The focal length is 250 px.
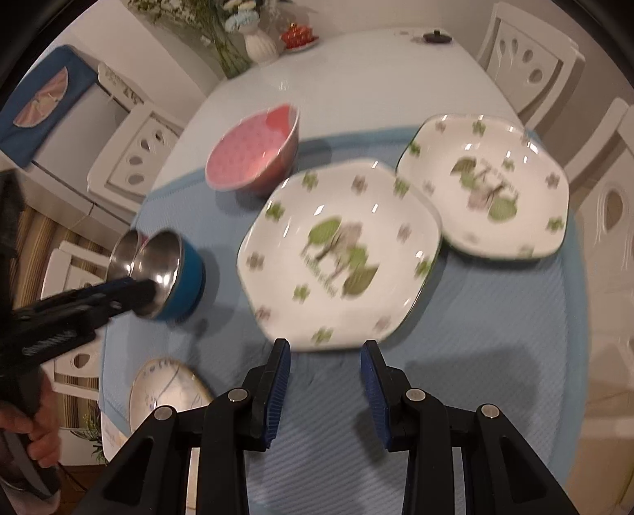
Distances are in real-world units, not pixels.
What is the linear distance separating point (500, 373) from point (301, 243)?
0.223 meters

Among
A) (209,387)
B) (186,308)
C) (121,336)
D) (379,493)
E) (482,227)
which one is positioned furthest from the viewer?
(121,336)

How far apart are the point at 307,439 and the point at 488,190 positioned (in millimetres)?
298

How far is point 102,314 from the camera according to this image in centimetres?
12.5

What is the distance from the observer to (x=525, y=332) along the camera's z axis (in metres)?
0.150

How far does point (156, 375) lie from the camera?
24.3 cm

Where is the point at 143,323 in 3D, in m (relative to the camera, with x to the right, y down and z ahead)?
(-0.268, 0.094, 0.314)

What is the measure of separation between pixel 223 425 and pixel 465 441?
2.95 inches

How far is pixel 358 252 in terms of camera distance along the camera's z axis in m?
0.233

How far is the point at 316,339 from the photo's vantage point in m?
0.201

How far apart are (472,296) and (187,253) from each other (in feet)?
0.963

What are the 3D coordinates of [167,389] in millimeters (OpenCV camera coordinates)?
(-178, 152, 231)

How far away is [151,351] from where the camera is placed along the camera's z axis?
0.287 m

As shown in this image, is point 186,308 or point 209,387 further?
point 186,308

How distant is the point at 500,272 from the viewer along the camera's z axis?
179mm

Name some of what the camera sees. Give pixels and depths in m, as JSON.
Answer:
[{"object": "large white tree plate", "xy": [340, 255], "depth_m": 0.238}, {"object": "smaller tree plate", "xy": [483, 186], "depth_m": 0.214}]

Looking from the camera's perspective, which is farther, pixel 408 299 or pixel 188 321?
pixel 188 321

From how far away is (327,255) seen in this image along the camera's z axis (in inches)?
9.58
